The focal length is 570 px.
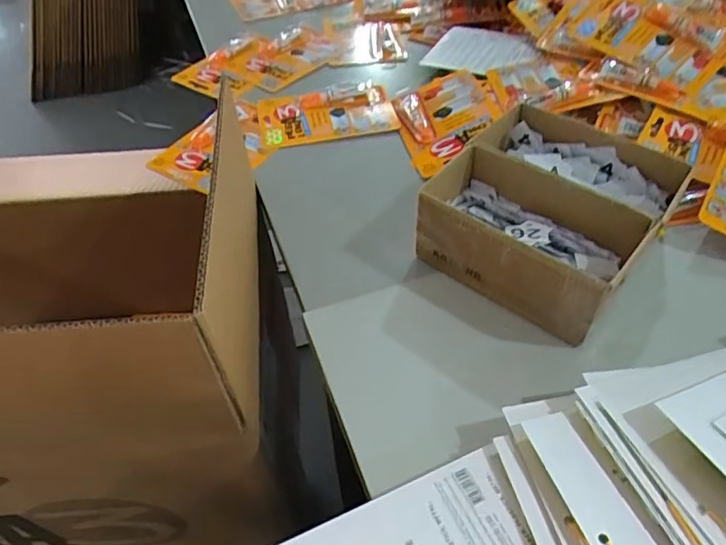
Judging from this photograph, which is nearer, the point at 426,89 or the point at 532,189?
the point at 532,189

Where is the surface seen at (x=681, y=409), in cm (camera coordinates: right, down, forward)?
(19.3, 8.3, 34.3)

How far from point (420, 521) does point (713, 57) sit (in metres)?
0.56

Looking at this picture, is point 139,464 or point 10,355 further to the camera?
point 139,464

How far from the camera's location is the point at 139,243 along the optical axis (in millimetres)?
634

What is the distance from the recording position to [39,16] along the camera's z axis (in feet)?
7.06

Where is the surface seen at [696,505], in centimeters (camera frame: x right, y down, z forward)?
(18.3, 12.8, 31.2)

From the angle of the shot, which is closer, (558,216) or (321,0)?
(558,216)

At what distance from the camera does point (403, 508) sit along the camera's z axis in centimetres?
34.1

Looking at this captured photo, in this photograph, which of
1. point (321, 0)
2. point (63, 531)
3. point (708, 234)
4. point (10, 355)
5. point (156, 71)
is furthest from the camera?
point (156, 71)

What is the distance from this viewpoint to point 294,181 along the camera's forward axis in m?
0.62

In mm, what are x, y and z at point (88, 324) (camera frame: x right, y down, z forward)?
(-162, 31, 335)

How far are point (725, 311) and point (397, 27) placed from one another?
1.663 ft

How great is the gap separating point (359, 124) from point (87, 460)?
0.41 metres

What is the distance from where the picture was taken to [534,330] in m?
0.44

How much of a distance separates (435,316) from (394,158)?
230mm

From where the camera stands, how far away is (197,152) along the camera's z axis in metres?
0.60

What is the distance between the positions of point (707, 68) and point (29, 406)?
68.9cm

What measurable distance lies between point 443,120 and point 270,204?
0.684ft

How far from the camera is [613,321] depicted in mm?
445

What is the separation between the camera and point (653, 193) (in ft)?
1.57

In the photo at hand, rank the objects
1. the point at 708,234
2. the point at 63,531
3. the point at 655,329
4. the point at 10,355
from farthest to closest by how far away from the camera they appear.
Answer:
1. the point at 63,531
2. the point at 708,234
3. the point at 655,329
4. the point at 10,355

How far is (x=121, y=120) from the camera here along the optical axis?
5.668ft
